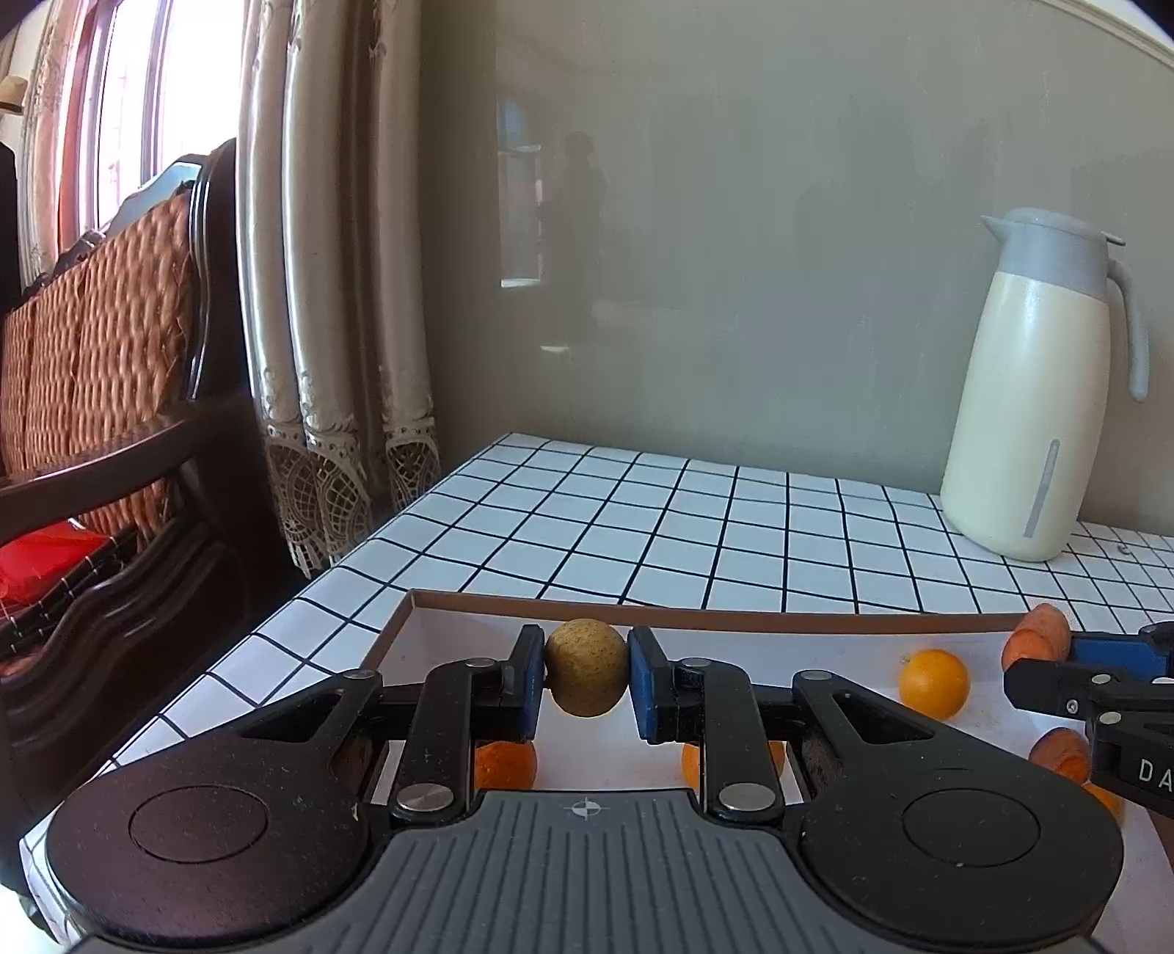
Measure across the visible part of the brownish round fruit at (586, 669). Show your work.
Real size ≈ 2.5 cm
Opposite edges: (586, 618), (586, 716)
Apparent size = 716 − 618 = 98 px
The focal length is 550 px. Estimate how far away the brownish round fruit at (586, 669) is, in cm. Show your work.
Distance = focal length × real size / apparent size = 550 × 2.5 / 98 = 14.0 cm
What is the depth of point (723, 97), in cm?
38.3
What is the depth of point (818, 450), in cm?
49.1
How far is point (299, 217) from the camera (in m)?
0.403
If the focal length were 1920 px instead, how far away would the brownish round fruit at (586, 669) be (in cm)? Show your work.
Distance = focal length × real size / apparent size = 1920 × 2.5 / 98 = 49.0 cm
